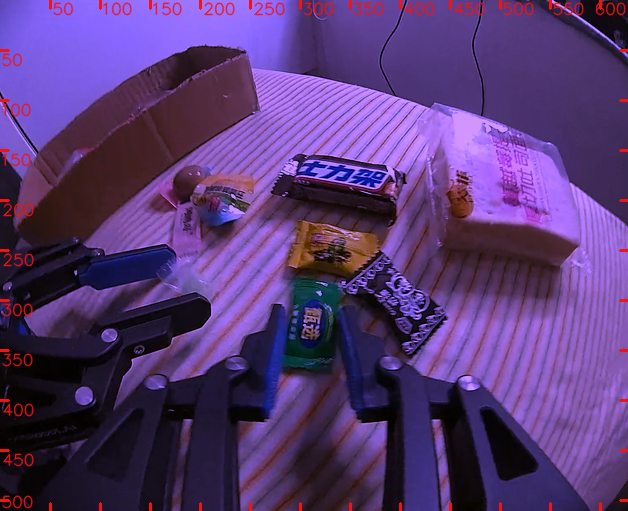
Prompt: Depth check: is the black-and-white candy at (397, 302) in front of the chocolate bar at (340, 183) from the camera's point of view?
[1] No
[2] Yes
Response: [2] Yes

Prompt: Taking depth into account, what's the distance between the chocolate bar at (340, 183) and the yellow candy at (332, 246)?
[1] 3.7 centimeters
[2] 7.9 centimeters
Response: [1] 3.7 centimeters

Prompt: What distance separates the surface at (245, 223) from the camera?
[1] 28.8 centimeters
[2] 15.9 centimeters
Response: [2] 15.9 centimeters

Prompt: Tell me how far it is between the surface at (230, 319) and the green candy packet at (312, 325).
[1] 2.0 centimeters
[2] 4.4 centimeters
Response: [2] 4.4 centimeters

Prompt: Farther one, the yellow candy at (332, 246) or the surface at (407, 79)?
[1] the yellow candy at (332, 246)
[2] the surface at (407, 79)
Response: [2] the surface at (407, 79)

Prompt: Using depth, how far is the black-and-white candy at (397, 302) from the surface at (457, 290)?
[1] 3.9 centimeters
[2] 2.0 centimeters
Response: [1] 3.9 centimeters

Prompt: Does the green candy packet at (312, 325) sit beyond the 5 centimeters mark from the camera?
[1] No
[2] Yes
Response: [2] Yes

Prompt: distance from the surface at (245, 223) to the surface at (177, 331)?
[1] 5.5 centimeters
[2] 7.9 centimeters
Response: [2] 7.9 centimeters

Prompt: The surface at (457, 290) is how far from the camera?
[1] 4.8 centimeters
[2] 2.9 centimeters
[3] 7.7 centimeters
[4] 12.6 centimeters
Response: [4] 12.6 centimeters

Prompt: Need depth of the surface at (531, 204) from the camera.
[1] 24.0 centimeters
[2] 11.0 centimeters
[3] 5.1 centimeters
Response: [2] 11.0 centimeters

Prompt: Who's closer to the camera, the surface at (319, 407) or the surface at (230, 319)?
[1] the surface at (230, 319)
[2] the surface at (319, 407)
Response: [2] the surface at (319, 407)

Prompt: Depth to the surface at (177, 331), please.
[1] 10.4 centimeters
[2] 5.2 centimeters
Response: [1] 10.4 centimeters

